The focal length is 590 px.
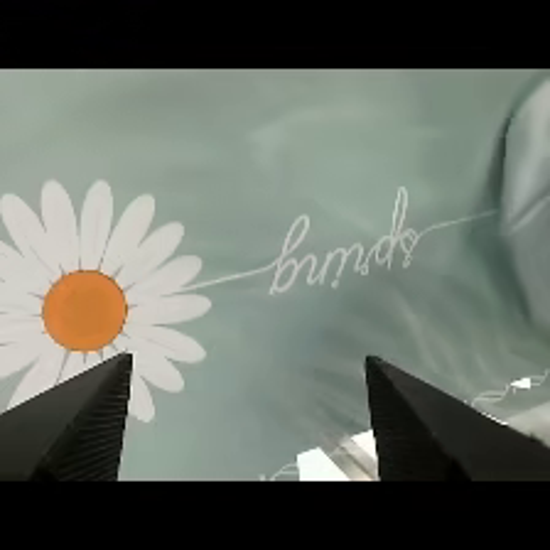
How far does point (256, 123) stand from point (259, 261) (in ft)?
0.233

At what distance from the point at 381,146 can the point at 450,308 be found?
109 millimetres

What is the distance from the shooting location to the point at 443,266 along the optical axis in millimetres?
358

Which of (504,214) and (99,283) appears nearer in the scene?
(99,283)

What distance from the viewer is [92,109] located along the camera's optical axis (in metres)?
0.272

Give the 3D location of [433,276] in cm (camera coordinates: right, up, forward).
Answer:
(10.7, 0.5, 35.6)

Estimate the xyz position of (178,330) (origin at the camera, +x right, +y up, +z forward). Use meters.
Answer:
(-0.039, -0.023, 0.297)

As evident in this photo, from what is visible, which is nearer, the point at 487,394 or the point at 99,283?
the point at 99,283

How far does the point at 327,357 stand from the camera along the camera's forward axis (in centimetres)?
33.3

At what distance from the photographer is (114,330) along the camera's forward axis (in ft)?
0.934

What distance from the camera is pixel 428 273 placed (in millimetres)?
354

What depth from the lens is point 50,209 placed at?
0.269 meters

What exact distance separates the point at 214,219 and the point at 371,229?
9.4 centimetres

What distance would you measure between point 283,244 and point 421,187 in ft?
0.309

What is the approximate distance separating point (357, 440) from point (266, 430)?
0.197ft

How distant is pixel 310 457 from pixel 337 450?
0.058 ft

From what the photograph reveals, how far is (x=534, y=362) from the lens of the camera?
39.7 cm

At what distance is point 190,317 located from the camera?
29.9 cm

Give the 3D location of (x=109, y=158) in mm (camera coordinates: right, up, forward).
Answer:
(-69, 59, 277)

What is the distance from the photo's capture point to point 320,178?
32.0 centimetres
